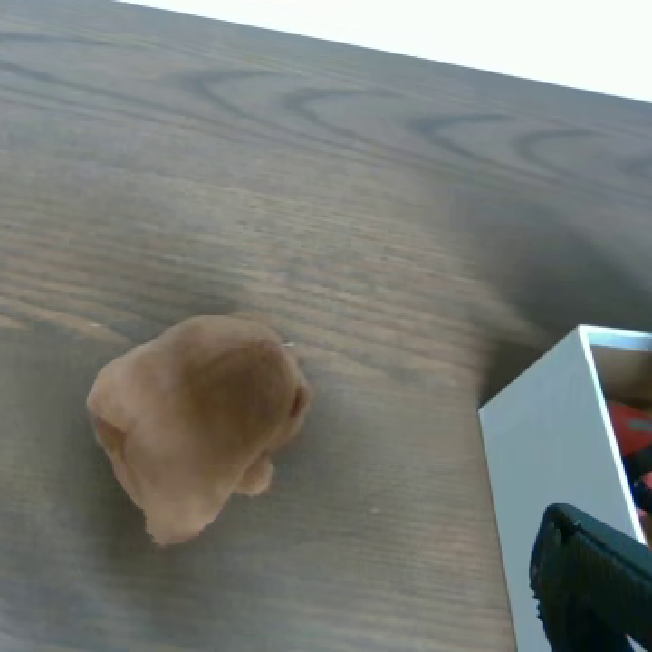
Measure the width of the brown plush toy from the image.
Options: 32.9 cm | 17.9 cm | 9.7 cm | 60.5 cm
9.7 cm
